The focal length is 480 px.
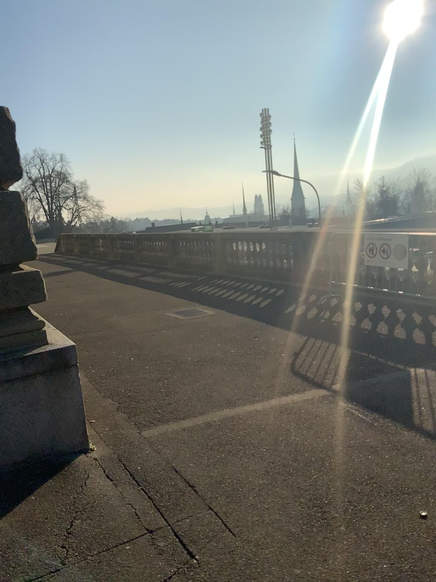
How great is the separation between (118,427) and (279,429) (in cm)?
116

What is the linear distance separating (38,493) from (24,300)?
115cm

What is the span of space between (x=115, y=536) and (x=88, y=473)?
2.15 feet

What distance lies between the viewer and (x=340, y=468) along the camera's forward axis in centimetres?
278

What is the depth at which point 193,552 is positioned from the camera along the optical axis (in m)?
2.15

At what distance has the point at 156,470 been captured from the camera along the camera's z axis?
112 inches

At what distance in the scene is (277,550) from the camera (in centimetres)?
215

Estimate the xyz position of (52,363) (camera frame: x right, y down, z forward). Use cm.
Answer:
(-104, 50, 302)

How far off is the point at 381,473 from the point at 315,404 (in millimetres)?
959

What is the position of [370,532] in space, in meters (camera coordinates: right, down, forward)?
(0.72, 1.16, 2.24)

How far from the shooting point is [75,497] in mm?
2633

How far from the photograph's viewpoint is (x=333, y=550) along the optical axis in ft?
7.02

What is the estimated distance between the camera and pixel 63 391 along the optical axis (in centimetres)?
308

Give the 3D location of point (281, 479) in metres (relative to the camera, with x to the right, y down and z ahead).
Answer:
(0.36, 1.10, 2.69)

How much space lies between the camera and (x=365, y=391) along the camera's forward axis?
13.1ft

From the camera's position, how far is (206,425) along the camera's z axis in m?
3.41
